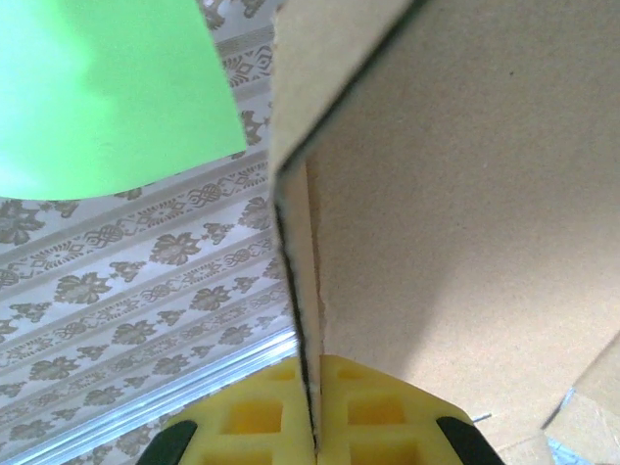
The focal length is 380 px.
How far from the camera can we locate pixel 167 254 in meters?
0.546

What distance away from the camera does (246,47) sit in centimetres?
39.2

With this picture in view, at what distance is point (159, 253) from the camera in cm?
53.8

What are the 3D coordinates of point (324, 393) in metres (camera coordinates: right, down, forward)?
(0.003, 0.030, 0.072)

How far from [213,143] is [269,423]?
93 millimetres

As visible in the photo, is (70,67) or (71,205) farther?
(71,205)

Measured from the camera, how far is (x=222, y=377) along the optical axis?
79.2 cm

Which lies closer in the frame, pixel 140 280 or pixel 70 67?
pixel 70 67

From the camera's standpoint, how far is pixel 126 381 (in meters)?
0.719

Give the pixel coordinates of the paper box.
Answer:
[465,193]

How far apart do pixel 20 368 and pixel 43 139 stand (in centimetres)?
64.3

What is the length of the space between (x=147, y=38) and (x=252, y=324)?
70.1 centimetres

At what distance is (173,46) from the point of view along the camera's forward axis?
0.348ft

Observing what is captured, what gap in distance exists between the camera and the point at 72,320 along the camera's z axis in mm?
559

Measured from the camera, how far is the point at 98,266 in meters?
0.511

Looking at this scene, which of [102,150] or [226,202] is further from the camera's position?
[226,202]

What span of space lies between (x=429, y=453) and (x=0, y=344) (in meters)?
0.669

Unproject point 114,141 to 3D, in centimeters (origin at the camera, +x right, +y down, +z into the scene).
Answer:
(-6.0, -2.8, 11.6)
